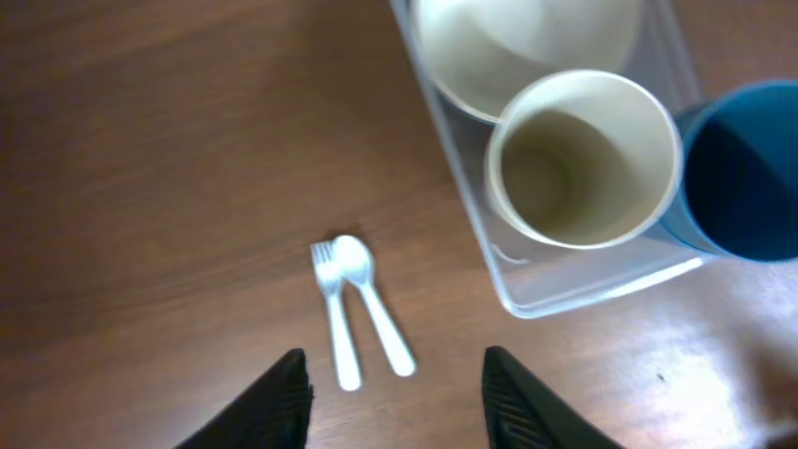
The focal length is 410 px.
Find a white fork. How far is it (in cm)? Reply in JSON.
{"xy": [326, 266], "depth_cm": 41.9}
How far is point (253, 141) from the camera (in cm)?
42.1
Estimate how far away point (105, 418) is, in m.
0.456
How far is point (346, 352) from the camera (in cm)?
42.7
